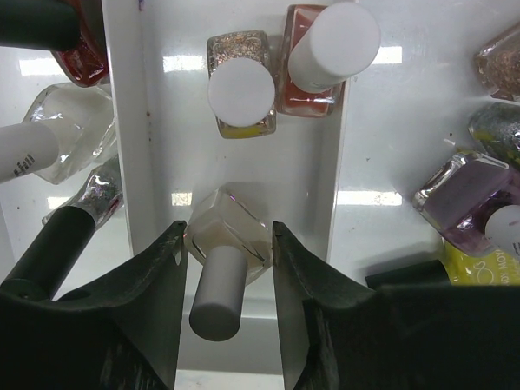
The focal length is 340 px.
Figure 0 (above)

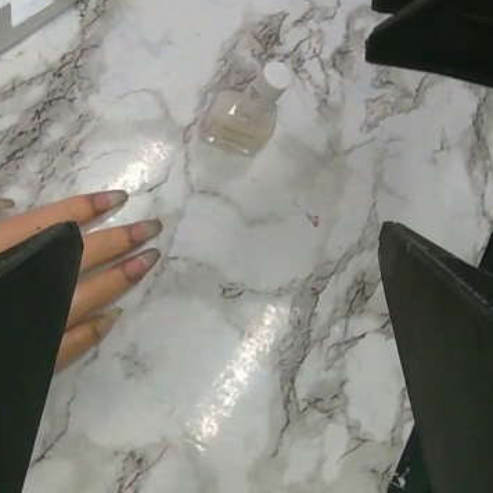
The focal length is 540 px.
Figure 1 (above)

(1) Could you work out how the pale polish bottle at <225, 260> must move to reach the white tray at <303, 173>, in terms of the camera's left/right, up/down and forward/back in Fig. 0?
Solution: Right by 33 millimeters, up by 31 millimeters, forward by 41 millimeters
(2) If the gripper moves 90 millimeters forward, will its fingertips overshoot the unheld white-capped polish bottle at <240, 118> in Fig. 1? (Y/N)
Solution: N
